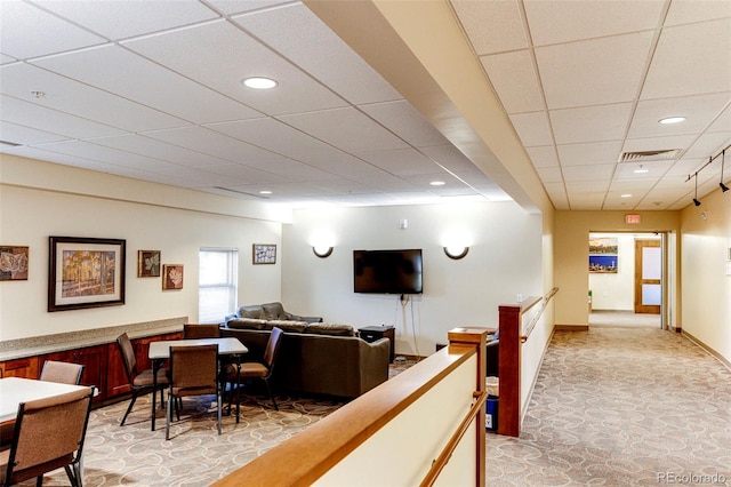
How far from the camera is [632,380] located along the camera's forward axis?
6.37 m

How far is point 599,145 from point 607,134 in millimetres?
445

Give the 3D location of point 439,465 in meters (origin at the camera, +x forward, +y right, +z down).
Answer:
(2.01, 0.31, 0.94)

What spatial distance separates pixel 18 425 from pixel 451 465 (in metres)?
2.38

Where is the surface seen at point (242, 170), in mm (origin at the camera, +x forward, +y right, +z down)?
(5402, -1397, -825)

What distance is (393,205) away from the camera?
8.54m

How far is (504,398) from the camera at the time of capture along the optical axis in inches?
173

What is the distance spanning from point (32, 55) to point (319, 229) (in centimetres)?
683

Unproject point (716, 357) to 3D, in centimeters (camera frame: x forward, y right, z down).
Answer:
(746, 552, 179)

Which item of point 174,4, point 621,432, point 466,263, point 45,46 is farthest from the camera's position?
point 466,263

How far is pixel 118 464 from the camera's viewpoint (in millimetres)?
3912

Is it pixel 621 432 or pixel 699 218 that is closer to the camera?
pixel 621 432

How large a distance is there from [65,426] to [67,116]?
82.9 inches

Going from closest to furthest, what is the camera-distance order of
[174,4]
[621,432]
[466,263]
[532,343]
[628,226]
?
1. [174,4]
2. [621,432]
3. [532,343]
4. [466,263]
5. [628,226]

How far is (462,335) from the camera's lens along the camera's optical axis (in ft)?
9.50

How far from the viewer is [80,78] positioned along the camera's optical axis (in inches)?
105

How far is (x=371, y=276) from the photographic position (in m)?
8.48

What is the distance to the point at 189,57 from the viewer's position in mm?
2391

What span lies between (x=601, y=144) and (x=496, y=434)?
2.86 meters

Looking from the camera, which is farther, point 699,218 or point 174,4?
point 699,218

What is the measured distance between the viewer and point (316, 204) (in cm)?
854

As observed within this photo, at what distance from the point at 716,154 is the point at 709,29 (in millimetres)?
3237

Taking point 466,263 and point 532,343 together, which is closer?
point 532,343
